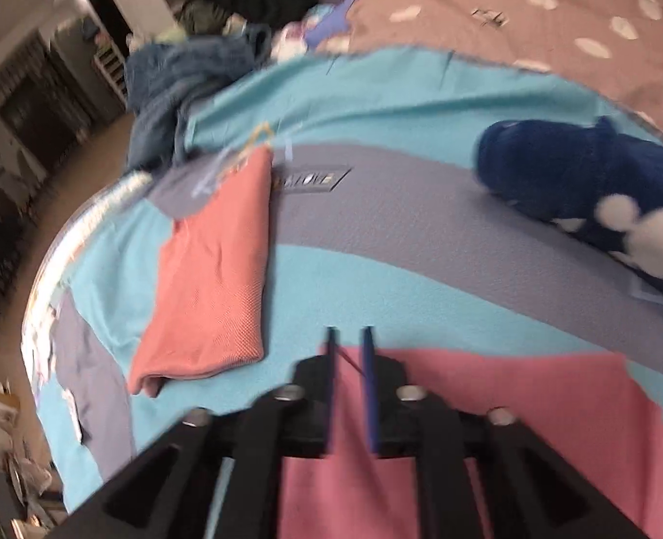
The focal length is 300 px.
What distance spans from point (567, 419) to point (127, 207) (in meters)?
0.722

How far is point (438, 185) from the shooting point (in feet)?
0.775

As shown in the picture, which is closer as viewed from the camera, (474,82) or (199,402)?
(199,402)

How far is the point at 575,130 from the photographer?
5.20 inches

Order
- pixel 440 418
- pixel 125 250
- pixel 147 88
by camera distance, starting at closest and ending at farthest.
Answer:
1. pixel 440 418
2. pixel 125 250
3. pixel 147 88

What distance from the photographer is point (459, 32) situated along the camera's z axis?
35.4 cm

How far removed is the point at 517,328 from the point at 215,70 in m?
0.654

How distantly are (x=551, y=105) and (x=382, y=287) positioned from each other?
13.71 inches

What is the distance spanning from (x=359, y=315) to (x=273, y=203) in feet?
0.584

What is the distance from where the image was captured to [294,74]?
469mm

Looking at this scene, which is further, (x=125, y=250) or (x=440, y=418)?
(x=125, y=250)

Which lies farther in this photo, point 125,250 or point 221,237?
point 125,250

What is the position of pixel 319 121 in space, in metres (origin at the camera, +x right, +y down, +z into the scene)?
(-0.019, -0.213, 0.393)

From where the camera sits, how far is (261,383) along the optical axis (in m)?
0.175

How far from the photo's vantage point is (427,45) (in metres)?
0.348

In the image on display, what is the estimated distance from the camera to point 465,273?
167mm

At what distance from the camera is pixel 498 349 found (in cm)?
13.3

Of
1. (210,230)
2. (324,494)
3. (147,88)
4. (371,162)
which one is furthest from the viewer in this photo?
(147,88)

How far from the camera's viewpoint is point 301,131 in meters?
0.397

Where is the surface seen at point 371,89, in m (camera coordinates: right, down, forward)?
(0.055, -0.261, 0.373)

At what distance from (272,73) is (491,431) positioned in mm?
599

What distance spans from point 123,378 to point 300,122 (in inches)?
17.38

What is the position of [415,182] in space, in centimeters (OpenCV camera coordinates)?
(7.3, -7.5, 24.4)
